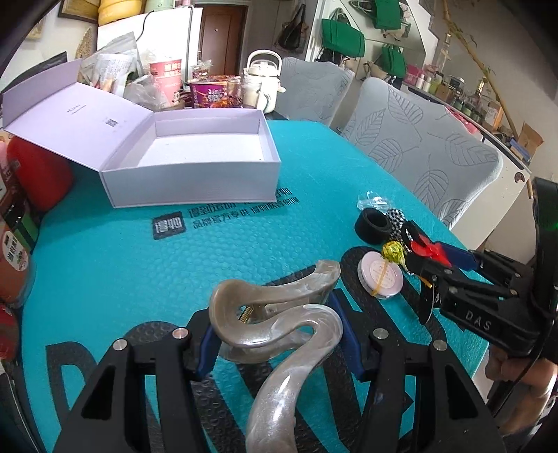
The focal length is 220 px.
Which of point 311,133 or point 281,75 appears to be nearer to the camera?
point 311,133

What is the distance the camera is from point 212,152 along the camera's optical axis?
0.327 m

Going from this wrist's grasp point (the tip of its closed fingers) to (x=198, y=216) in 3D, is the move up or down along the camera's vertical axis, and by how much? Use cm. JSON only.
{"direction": "up", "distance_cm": 5.7}

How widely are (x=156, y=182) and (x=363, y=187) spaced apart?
30.5 cm

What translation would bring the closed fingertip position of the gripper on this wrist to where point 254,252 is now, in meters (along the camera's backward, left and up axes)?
(-0.081, 0.023, 0.019)

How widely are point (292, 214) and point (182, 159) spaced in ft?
0.662

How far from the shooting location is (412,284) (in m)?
0.211

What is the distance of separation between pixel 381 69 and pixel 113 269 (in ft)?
8.744

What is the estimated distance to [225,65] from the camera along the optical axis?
2.771 m

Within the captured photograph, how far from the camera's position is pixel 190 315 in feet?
0.516

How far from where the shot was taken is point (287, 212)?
0.259 metres

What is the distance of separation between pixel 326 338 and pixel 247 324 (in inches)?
1.38

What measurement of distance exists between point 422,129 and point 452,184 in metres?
0.166

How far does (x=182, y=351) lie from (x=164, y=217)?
19.6 cm

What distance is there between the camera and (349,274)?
210 mm

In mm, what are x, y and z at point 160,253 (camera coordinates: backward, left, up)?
(-191, 118, -17)

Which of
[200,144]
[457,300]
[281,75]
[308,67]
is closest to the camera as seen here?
[457,300]

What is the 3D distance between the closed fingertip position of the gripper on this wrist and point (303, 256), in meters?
0.091

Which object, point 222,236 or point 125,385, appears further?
point 222,236

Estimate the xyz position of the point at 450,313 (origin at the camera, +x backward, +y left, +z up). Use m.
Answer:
(-0.097, -0.110, -0.050)

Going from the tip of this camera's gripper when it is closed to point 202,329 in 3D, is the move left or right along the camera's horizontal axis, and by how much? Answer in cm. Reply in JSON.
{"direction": "left", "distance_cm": 3.1}

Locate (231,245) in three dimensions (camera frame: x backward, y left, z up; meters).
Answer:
(-0.212, 0.047, -0.009)

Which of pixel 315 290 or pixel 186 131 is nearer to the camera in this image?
pixel 315 290

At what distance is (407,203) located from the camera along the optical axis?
316 mm

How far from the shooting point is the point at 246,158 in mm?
327

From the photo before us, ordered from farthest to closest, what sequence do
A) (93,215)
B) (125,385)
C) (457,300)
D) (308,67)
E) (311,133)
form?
(308,67) → (311,133) → (93,215) → (457,300) → (125,385)

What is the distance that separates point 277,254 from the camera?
213 mm
